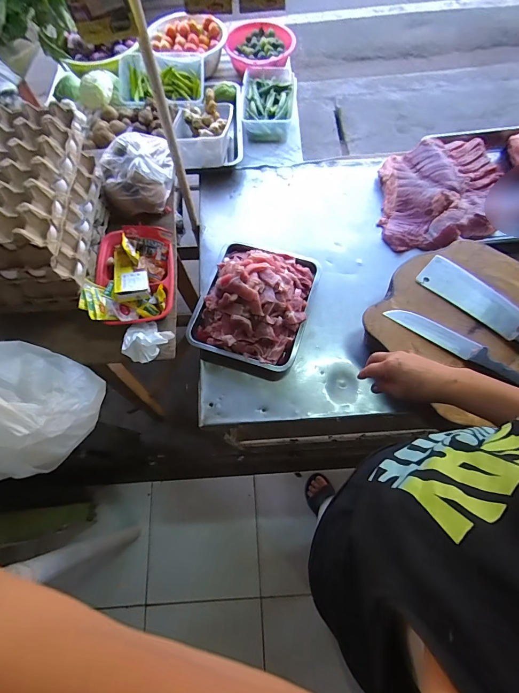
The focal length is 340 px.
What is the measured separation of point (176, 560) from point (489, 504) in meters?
1.277

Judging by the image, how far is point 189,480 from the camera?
4.317 feet

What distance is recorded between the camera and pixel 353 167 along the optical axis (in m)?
1.025

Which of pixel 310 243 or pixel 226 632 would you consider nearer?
pixel 310 243

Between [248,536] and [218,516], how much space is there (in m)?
0.131

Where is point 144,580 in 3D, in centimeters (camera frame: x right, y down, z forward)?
(-39.3, 80.4, 118.2)

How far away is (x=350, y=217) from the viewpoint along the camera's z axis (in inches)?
37.45

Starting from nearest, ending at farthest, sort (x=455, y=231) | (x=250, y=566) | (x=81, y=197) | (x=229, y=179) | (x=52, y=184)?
(x=52, y=184) → (x=81, y=197) → (x=455, y=231) → (x=229, y=179) → (x=250, y=566)

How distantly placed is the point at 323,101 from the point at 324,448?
2190mm

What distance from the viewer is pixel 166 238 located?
69.5 centimetres

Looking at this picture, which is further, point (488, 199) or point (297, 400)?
point (488, 199)

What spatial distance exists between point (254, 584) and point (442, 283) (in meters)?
1.133

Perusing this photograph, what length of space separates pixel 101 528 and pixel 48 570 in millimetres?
542

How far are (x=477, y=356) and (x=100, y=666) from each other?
0.745m

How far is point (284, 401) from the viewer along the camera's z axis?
76.5 cm

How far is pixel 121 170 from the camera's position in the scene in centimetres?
71.0

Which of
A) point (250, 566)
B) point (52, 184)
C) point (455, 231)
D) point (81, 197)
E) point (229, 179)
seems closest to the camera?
point (52, 184)

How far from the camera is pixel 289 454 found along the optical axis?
1.393 metres

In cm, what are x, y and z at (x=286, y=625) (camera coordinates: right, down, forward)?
(8.8, 89.1, 110.1)

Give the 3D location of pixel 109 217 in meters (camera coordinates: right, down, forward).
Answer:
(-0.335, -0.286, 0.767)

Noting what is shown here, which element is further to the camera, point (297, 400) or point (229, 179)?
point (229, 179)

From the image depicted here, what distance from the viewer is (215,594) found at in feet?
3.842

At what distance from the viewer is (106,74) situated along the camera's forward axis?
100.5 centimetres
